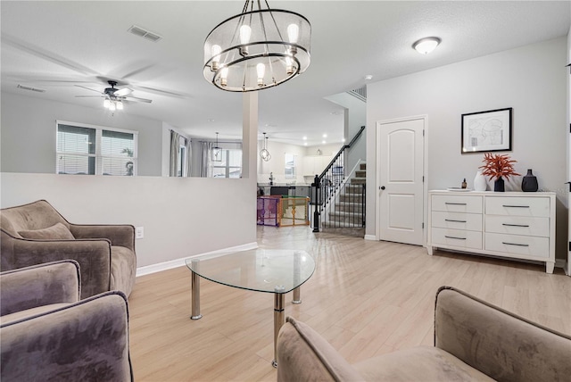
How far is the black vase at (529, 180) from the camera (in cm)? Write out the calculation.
Edge pixels: (529, 168), (529, 192)
Actual size: about 28.4 cm
Size in pixels = 192 - 168 = 24 px
Focal length: about 270 px
Distance = focal length * actual size / size in pixels = 270 * 28.4 / 24 = 319.5 cm
